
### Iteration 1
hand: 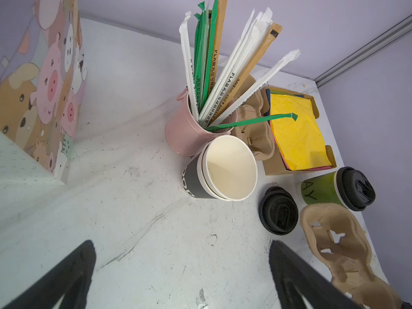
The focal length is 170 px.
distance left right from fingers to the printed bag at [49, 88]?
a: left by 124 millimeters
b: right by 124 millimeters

a


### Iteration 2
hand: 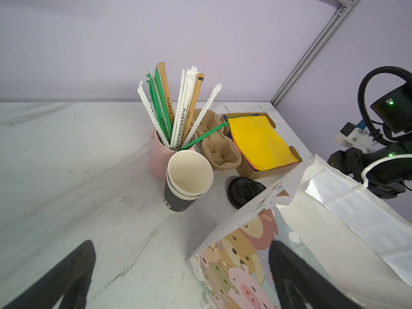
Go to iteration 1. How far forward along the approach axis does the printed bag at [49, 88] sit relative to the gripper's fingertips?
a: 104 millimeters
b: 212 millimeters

a

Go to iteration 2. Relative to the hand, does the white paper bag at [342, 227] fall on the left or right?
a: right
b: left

a

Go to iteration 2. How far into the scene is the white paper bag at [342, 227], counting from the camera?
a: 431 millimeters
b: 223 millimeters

b

